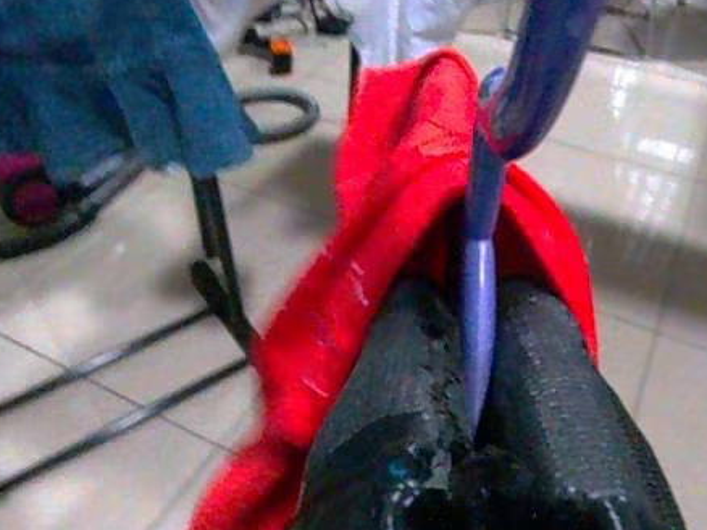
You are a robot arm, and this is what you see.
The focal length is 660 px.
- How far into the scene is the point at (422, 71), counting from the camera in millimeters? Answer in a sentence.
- The point at (422, 71) sits about 136 mm away.
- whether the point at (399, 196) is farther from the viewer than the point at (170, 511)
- No.
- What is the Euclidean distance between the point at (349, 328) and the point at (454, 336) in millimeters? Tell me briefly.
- About 14 mm apart.
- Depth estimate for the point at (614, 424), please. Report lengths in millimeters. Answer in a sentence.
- Its depth is about 59 mm.
